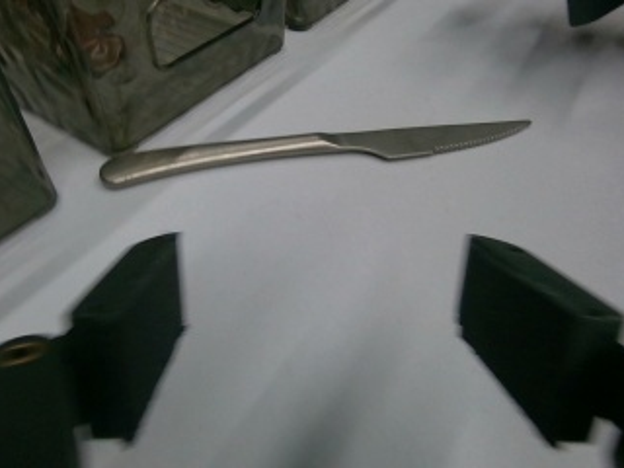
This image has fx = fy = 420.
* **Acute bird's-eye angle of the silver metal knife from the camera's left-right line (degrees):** 15
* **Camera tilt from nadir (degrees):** 40
